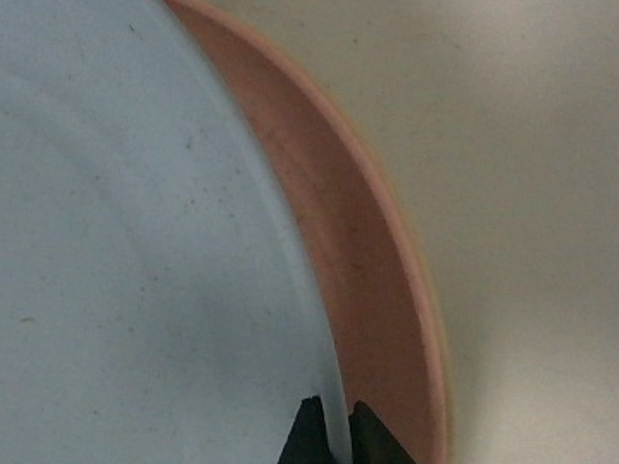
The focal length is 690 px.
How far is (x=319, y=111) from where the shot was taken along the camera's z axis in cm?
16.1

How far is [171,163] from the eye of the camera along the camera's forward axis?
0.387 ft

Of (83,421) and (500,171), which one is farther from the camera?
(500,171)

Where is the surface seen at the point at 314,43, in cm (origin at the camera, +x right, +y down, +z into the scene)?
(0.1, -5.1, 18.8)

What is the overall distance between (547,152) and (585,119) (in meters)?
0.011

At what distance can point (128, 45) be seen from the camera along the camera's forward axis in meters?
0.117

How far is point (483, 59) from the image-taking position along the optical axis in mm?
172

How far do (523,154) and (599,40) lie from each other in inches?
1.17

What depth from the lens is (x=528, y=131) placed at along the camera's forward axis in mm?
166

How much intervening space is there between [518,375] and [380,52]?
0.286 feet

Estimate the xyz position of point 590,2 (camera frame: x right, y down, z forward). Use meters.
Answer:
(0.064, -0.052, 0.164)

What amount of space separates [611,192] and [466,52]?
1.89 inches

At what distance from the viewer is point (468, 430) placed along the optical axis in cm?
16.5

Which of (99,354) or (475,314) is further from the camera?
(475,314)

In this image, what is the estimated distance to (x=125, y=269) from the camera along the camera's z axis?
12.4 cm

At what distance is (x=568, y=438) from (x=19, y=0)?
147 mm

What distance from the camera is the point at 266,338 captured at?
11.3 cm

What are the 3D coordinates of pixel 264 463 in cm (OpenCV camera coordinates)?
(-0.8, 3.9, 11.3)

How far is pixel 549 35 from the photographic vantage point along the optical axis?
0.548ft

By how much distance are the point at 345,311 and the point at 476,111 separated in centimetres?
5.9

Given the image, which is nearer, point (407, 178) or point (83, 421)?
point (83, 421)
